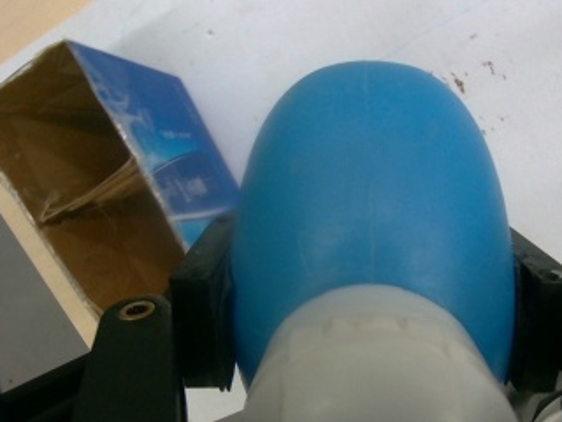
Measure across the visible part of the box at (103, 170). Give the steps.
Physical span ≈ 18.3 cm
Edges: (32, 220), (194, 108)
Span in pixels = √((194 − 32)² + (220 − 108)²) = 197 px
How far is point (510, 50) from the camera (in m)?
0.38
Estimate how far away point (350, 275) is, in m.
0.07
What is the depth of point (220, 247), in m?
0.09
